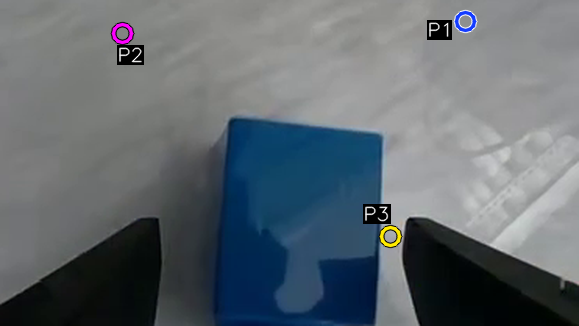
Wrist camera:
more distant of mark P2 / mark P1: mark P1
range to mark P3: 13.7 cm
